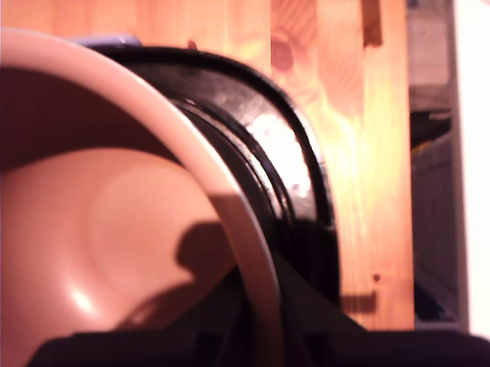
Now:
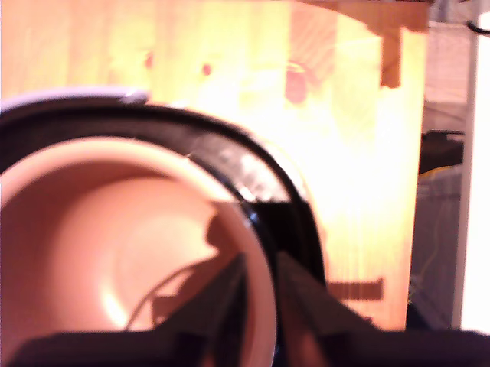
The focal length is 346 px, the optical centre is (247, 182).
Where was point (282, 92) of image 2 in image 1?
[269, 61]
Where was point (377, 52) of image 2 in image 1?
[358, 14]
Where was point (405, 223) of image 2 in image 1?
[401, 178]
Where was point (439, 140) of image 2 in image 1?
[421, 120]
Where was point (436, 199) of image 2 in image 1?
[426, 173]
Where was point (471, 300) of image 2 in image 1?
[473, 247]
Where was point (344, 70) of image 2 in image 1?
[327, 34]
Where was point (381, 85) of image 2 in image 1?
[365, 45]
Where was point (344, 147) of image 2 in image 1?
[334, 109]
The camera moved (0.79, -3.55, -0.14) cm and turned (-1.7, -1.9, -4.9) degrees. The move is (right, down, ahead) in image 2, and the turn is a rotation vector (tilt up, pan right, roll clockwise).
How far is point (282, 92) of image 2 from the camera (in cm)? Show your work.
Match in image 1: (269, 61)
Lens distortion: small
Without the rotation = (269, 61) rotated by (1.7, 1.9, 4.9) degrees = (292, 52)
Disparity in y = 52 − 92 = -40 px
Pixels from centre = 52 − 182 = -130 px
Depth = (focal length × move down − pixels from centre × move ahead) / disparity = (346 × (-3.55) − (-130) × (-0.14)) / (-40) = (-1228.3 − 18.2) / (-40) = -1246.5 / (-40) = 31.2 cm
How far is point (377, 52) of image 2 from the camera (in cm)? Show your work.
Match in image 1: (358, 14)
Lens distortion: small
Without the rotation = (358, 14) rotated by (1.7, 1.9, 4.9) degrees = (387, 10)
Disparity in y = 10 − 52 = -42 px
Pixels from centre = 10 − 182 = -172 px
Depth = (focal length × move down − pixels from centre × move ahead) / disparity = (346 × (-3.55) − (-172) × (-0.14)) / (-42) = (-1228.3 − 24.08) / (-42) = -1252.38 / (-42) = 29.8 cm
